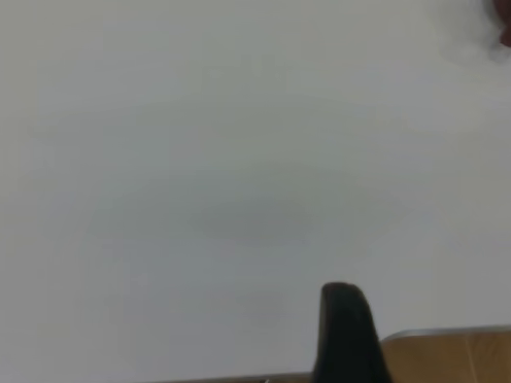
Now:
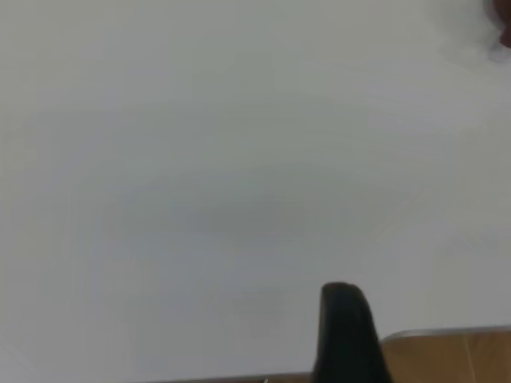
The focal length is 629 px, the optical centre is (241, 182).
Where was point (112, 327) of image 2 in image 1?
[112, 328]
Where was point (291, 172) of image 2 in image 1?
[290, 172]
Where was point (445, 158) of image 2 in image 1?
[445, 157]
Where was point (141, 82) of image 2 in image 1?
[141, 83]
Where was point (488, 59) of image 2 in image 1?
[488, 58]
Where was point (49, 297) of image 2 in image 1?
[49, 297]
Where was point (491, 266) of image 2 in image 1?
[492, 265]
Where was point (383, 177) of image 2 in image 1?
[383, 177]
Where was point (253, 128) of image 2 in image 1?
[253, 128]
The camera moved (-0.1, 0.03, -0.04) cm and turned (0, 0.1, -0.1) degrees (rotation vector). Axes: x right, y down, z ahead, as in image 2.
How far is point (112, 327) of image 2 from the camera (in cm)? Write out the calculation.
In image 1: (112, 328)
Lens distortion: small
Without the rotation = (112, 328) rotated by (0, -0.1, 0.1) degrees = (111, 328)
Shift in x = 111 − 112 = -1 px, too small to triangulate
Estimated depth ≈ 45.9 cm
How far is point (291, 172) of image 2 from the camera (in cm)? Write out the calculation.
In image 1: (290, 172)
Lens distortion: small
Without the rotation = (290, 172) rotated by (0, -0.1, 0.1) degrees = (289, 172)
Shift in x = 289 − 291 = -2 px, too small to triangulate
Estimated depth ≈ 51.0 cm
